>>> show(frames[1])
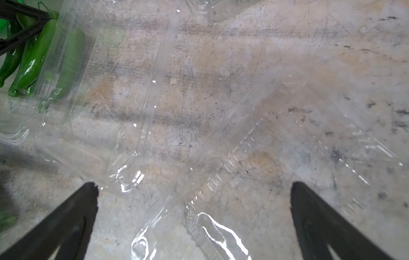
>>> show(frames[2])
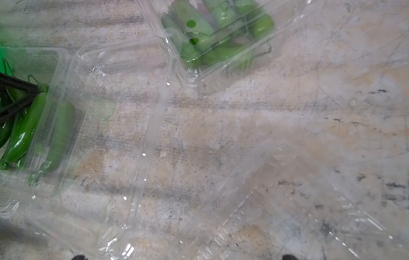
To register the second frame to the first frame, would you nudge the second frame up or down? Up.
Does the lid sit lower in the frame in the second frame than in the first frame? Yes.
